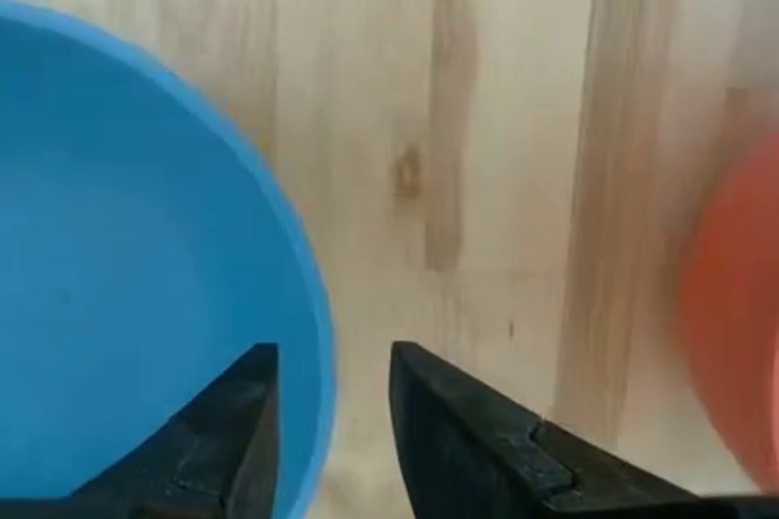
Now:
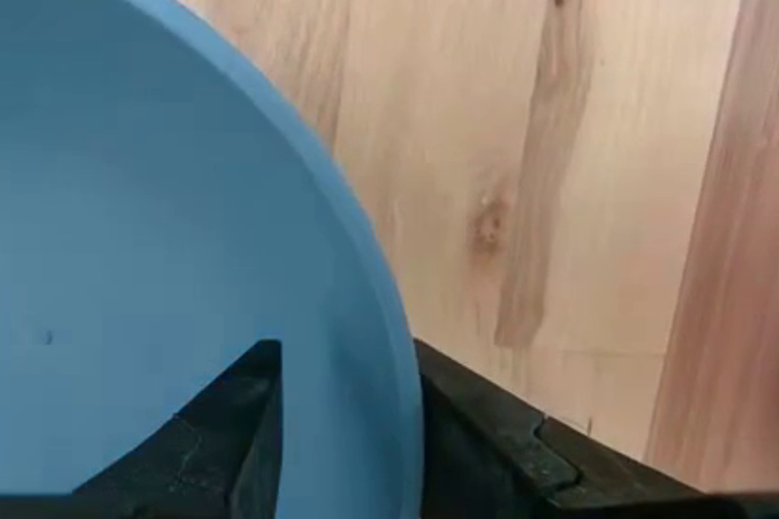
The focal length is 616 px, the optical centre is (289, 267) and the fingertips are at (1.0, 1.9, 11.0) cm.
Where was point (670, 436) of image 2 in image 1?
[578, 334]
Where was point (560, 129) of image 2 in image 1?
[458, 91]
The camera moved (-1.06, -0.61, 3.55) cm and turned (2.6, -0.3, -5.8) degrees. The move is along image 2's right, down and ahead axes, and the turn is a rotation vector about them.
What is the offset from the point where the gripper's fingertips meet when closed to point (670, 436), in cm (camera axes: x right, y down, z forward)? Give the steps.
Match in image 1: (578, 334)
Lens distortion: small
With the camera's turn undone = (578, 334) rotated by (-2.6, 0.3, 5.8) degrees = (574, 392)
Shift in x = 574 - 670 = -96 px
Pixels from centre = 574 - 289 = 285 px
Depth = (focal length × move right - pixels from centre × move ahead) / shift = (616 × (-1.06) - 285 × 3.55) / (-96) = (-652.96 - 1011.75) / (-96) = -1664.71 / (-96) = 17.3 cm
Right of the camera = (x - centre x) × depth / focal length = (670 - 289) × 17.3 / 616 = 10.7 cm
Down from the camera = (y - centre y) × depth / focal length = (436 - 267) × 17.3 / 616 = 4.7 cm
From the fingertips = (right, down, depth) - fingertips = (10.7, 4.7, 17.3) - (1.0, 1.9, 11.0) = (9.7, 2.8, 6.3) cm
Is that point where the fingertips would close? no
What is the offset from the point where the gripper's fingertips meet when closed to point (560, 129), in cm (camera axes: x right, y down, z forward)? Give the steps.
Match in image 1: (458, 91)
Lens distortion: small
With the camera's turn undone = (458, 91) rotated by (-2.6, 0.3, 5.8) degrees = (475, 138)
Shift in x = 475 - 560 = -85 px
Pixels from centre = 475 - 289 = 186 px
Depth = (focal length × move right - pixels from centre × move ahead) / shift = (616 × (-1.06) - 186 × 3.55) / (-85) = (-652.96 - 660.3) / (-85) = -1313.26 / (-85) = 15.5 cm
Right of the camera = (x - centre x) × depth / focal length = (560 - 289) × 15.5 / 616 = 6.8 cm
Down from the camera = (y - centre y) × depth / focal length = (129 - 267) × 15.5 / 616 = -3.5 cm
From the fingertips = (right, down, depth) - fingertips = (6.8, -3.5, 15.5) - (1.0, 1.9, 11.0) = (5.8, -5.4, 4.5) cm
Is that point where the fingertips would close? no
